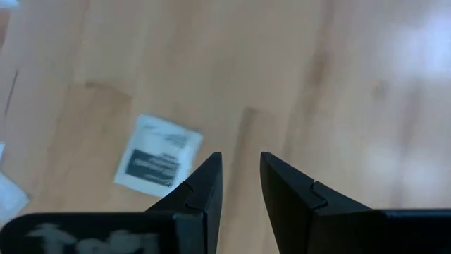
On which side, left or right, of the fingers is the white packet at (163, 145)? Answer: Left.
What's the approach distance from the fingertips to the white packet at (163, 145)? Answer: 65 mm.
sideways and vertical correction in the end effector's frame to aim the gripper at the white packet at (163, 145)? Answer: 58 mm to the left and 21 mm down.
